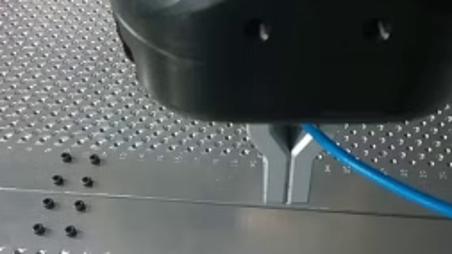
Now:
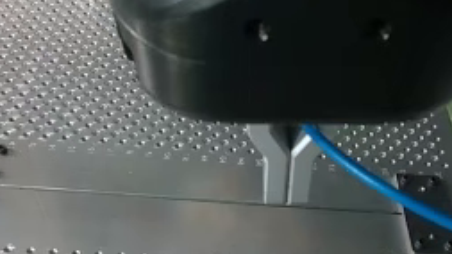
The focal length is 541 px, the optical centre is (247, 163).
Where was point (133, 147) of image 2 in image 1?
[218, 156]
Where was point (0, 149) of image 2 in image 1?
[93, 159]
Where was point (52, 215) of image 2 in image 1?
[145, 224]
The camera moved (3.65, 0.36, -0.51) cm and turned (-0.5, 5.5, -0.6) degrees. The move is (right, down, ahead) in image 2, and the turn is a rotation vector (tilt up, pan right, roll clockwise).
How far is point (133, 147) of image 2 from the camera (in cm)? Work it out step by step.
Match in image 1: (218, 156)
Lens distortion: small
With the camera's turn undone = (218, 156) rotated by (0.5, -5.5, 0.6) degrees = (166, 151)
Shift in x = 166 − 133 = 33 px
Pixels from centre = 166 − 247 = -81 px
Depth = (focal length × move right − pixels from centre × move ahead) / shift = (541 × 3.65 − (-81) × (-0.51)) / 33 = (1974.65 − 41.31) / 33 = 1933.34 / 33 = 58.6 cm
